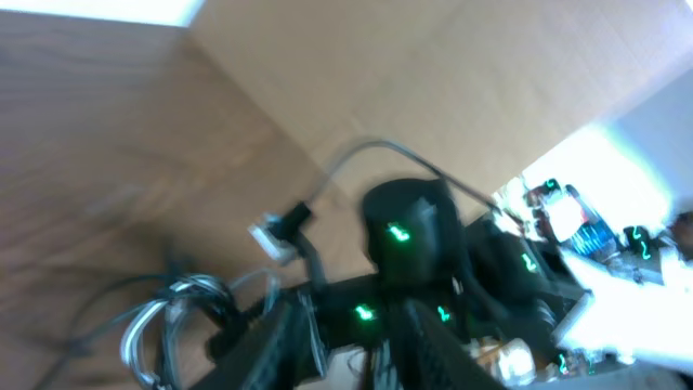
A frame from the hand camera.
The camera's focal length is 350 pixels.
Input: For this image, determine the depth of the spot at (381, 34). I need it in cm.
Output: 76.5
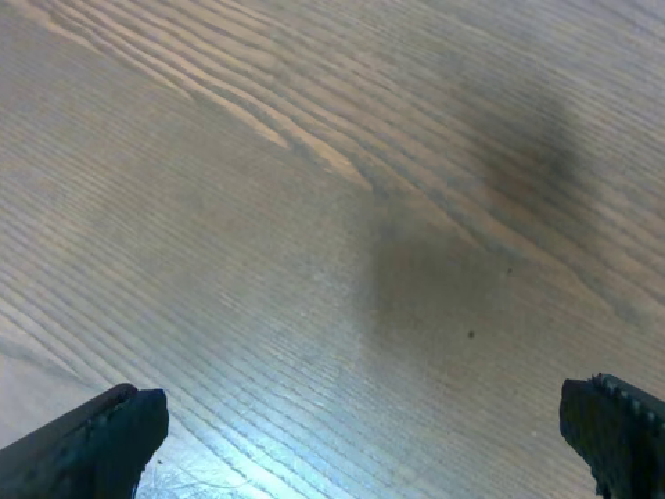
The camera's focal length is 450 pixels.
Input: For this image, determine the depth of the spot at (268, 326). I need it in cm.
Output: 26.4
